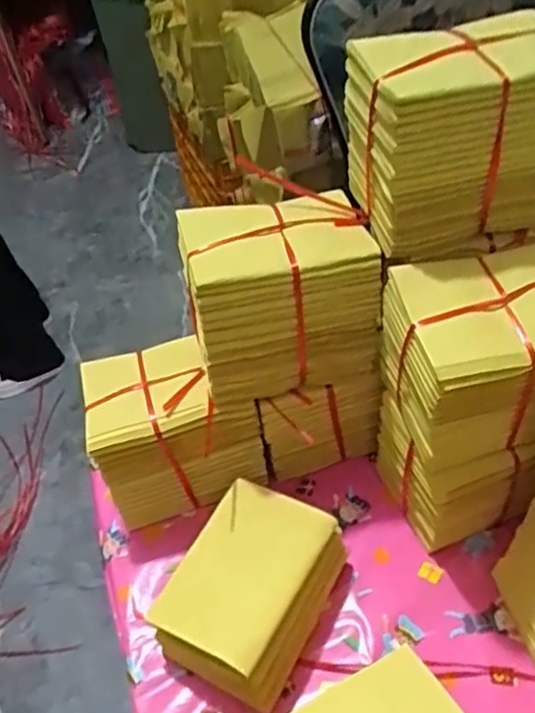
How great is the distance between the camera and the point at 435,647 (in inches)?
23.83

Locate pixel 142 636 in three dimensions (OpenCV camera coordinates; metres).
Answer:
(-0.121, 0.271, 0.655)

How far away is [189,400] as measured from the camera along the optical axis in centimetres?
63.7

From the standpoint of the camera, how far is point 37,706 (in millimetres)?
1364

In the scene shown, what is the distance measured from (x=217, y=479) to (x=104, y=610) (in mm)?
902

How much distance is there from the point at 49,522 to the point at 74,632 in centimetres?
26.6

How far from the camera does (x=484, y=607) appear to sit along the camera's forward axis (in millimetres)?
628

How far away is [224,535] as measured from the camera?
0.63 m

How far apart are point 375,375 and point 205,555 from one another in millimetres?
233

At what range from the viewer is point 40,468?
1685mm

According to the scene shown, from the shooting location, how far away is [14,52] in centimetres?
241.4

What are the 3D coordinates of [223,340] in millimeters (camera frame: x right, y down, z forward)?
(-38, -14, 578)

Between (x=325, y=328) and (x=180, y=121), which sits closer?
(x=325, y=328)

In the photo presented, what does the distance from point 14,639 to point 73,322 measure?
95.5 cm

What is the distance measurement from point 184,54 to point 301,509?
1.52 m

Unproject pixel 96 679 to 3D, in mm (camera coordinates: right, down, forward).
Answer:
(-347, 655, 1381)

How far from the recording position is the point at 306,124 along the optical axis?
4.363ft

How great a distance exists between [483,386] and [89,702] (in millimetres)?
1214

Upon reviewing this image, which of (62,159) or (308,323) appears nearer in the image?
(308,323)

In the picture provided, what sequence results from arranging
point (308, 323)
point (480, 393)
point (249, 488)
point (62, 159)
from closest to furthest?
1. point (480, 393)
2. point (308, 323)
3. point (249, 488)
4. point (62, 159)

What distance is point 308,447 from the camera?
0.71m

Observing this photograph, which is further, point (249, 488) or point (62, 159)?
point (62, 159)

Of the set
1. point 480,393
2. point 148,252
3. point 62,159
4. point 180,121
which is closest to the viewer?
point 480,393
